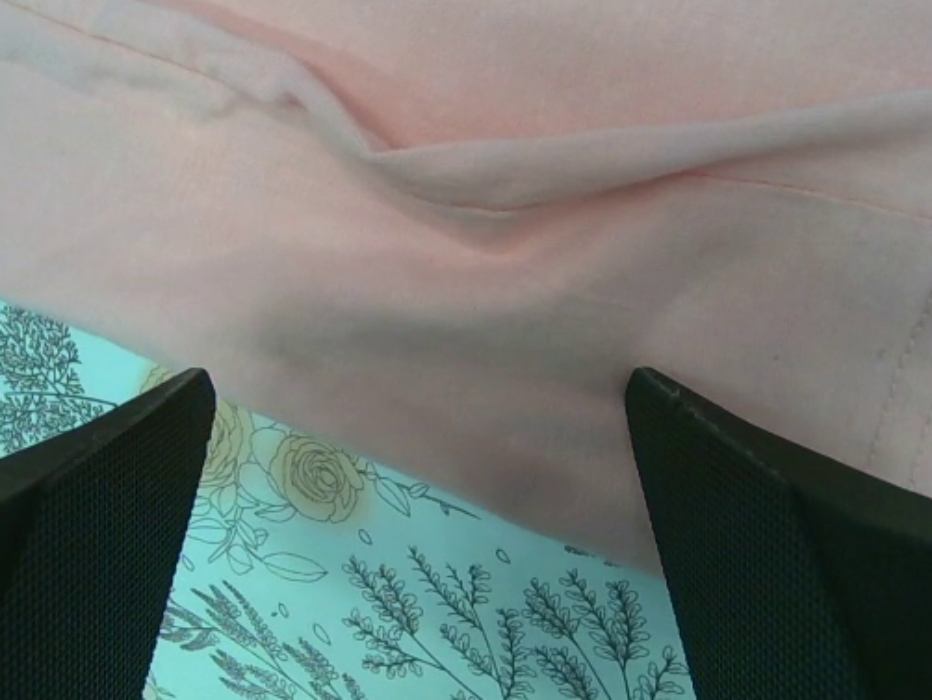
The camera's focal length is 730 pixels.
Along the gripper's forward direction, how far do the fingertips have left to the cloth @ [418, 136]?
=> 5.0 cm.
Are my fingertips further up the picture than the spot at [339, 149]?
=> No.
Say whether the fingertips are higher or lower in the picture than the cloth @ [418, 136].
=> Lower.
